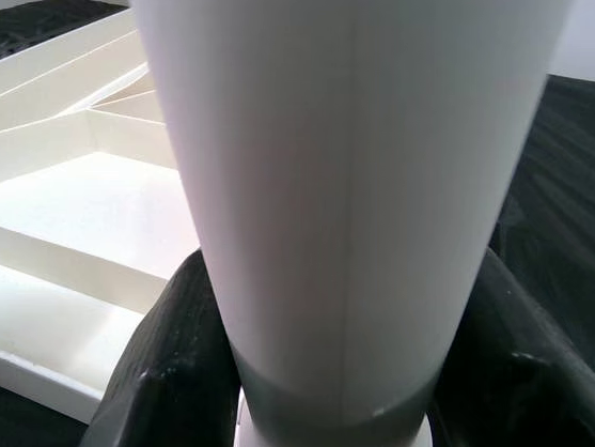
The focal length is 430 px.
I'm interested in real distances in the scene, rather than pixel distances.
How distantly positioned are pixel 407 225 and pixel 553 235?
0.242 metres

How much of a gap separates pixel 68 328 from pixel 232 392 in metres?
0.145

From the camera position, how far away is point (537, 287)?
21.8 centimetres

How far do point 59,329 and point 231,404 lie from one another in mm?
146

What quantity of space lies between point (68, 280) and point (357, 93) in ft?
0.639

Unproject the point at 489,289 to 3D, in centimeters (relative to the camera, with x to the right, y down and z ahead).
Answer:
(2.8, 0.9, 6.3)

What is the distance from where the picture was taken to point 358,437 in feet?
0.208

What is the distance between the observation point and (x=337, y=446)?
0.065 m

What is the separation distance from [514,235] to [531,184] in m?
0.071

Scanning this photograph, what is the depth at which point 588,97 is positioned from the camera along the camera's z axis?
43.5 centimetres

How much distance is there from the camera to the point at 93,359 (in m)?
0.167

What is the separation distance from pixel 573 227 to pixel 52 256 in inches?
11.31

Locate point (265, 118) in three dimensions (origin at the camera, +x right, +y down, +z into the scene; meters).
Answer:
(-0.003, -0.011, 0.046)

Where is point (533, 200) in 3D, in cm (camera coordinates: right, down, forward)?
(15.4, -1.5, 28.3)

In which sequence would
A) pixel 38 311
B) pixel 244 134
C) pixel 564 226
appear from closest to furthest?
pixel 244 134, pixel 38 311, pixel 564 226

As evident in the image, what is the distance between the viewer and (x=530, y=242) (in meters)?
0.246

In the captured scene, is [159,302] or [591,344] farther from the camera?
[591,344]

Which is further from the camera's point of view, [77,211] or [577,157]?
[577,157]

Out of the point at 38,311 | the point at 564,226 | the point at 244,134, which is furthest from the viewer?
the point at 564,226

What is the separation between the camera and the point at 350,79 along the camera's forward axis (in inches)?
1.67

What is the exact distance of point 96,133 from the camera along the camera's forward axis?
28.0 centimetres

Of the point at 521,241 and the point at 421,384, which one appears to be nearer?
the point at 421,384

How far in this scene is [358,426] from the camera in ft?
0.202
